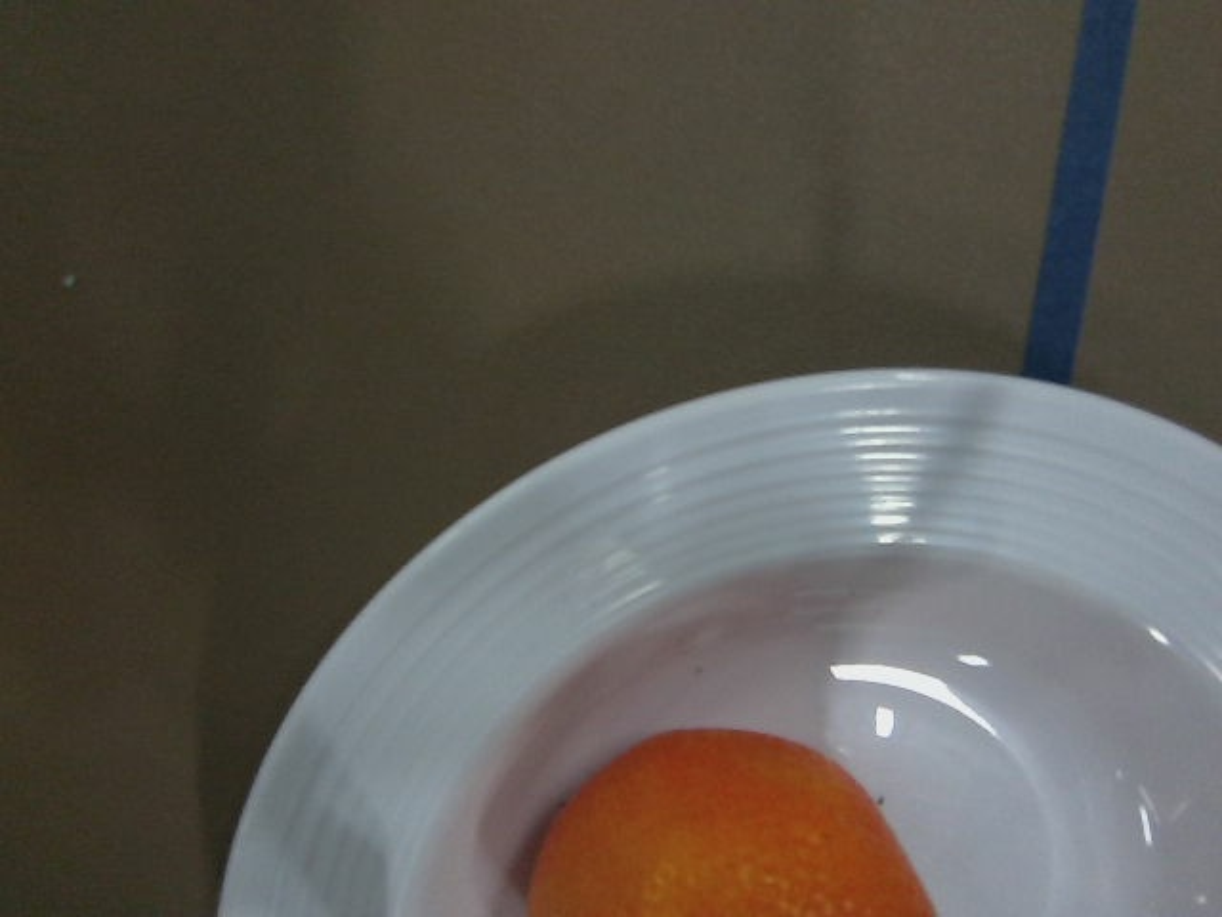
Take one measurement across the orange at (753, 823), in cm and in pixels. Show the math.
True size ~ 5.5 cm
Endpoints: (552, 823), (884, 823)
Size in the image = 884 - 552 = 332 px
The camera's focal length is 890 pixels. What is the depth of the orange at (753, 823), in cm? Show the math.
Depth = focal length * true size / size in the image = 890 * 5.5 / 332 = 14.7 cm
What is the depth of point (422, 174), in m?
0.16
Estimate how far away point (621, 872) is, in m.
0.13
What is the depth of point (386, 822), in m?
0.14
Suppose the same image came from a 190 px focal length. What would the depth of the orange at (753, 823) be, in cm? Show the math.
Depth = focal length * true size / size in the image = 190 * 5.5 / 332 = 3.1 cm
